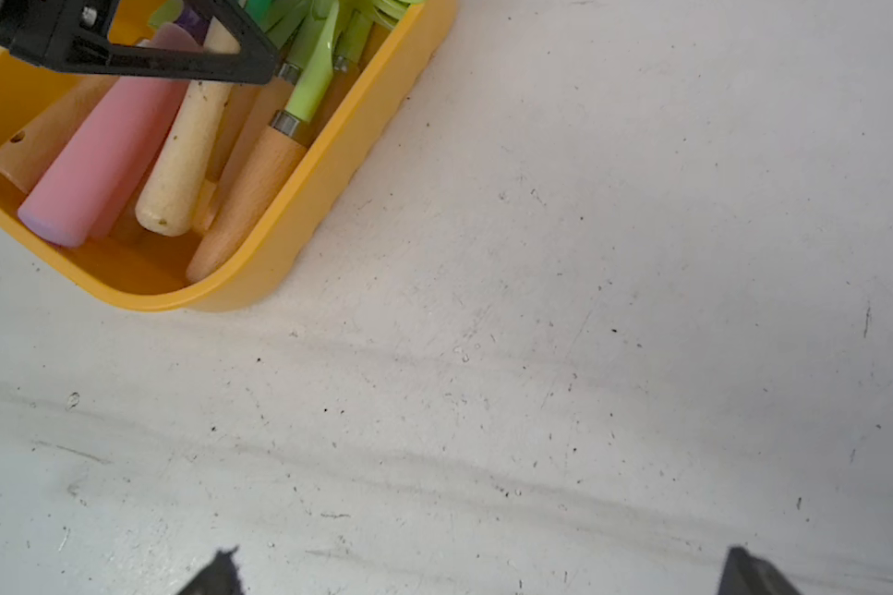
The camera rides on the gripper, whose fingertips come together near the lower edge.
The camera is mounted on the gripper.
Can you tell how far the yellow box at x=9, y=91 is from the camera? (in cm)
It's about 29 centimetres away.

In the wrist view, how should the gripper be shifted to sit in line with the yellow box at x=9, y=91? (in cm)
Go 23 centimetres left and 2 centimetres up.

